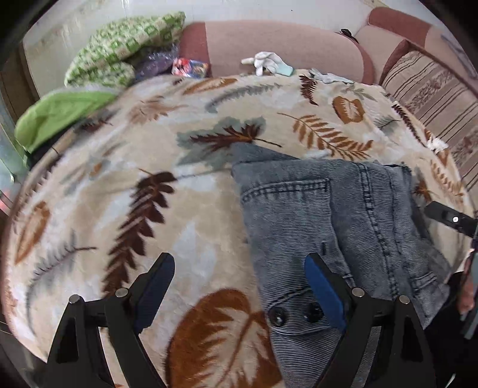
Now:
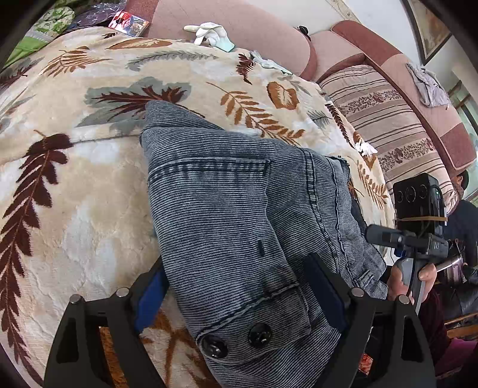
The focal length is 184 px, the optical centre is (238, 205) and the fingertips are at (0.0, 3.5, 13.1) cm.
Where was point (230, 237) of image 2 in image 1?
[299, 239]
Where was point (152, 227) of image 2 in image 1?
[245, 235]
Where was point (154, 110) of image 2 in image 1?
[238, 151]
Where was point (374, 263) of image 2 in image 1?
[437, 264]
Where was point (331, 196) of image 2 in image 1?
[388, 203]
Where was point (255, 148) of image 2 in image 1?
[316, 171]
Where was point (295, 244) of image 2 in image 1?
[352, 243]
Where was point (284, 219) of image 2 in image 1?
[344, 223]
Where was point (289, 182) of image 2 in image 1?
[347, 194]
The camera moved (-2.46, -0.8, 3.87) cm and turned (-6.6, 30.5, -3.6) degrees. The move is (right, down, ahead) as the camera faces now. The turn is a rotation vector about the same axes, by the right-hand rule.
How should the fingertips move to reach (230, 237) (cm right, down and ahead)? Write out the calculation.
Match in image 1: (299, 239)
Lens distortion: too large to triangulate
Estimated depth ≈ 9.9 cm
Right of the camera = (x - centre x) * depth / focal length = (230 - 238) * 9.9 / 184 = -0.4 cm
Down from the camera = (y - centre y) * depth / focal length = (237 - 205) * 9.9 / 184 = 1.7 cm
Offset = (right, down, depth) - fingertips = (-0.4, 1.7, 9.9) - (0.0, 3.5, 13.1) = (-0.4, -1.8, -3.2) cm
Between the fingers? no
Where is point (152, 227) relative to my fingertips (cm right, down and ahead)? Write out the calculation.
Match in image 1: (245, 235)
Lens distortion: too large to triangulate
Estimated depth ≈ 12.0 cm
Right of the camera ≈ -6.1 cm
Down from the camera ≈ 1.6 cm
Offset = (right, down, depth) - fingertips = (-6.1, 1.6, 12.0) - (0.0, 3.5, 13.1) = (-6.1, -1.9, -1.1) cm
Between the fingers? no
